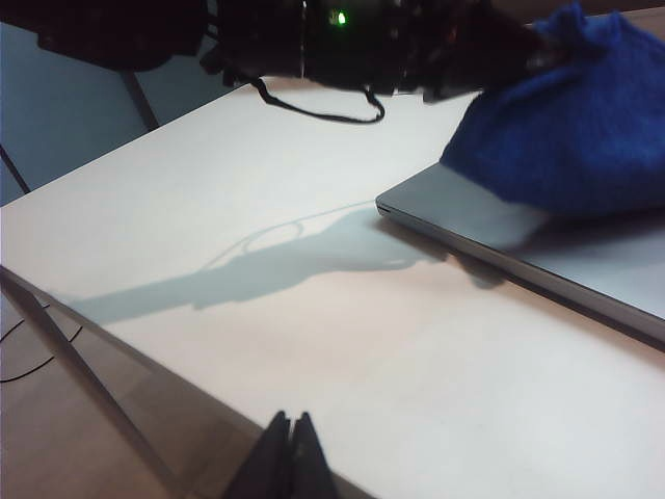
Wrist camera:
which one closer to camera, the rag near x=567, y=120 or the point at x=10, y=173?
Pretty sure it's the rag near x=567, y=120.
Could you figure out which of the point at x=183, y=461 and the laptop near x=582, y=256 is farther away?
That would be the point at x=183, y=461.
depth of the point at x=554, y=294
Around 0.302 m.
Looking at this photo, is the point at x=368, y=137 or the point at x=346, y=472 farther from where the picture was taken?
The point at x=368, y=137 lies farther out.
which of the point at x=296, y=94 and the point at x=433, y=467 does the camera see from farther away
The point at x=296, y=94 is the more distant one.
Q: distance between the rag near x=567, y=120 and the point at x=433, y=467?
Roughly 0.202 m in a straight line.
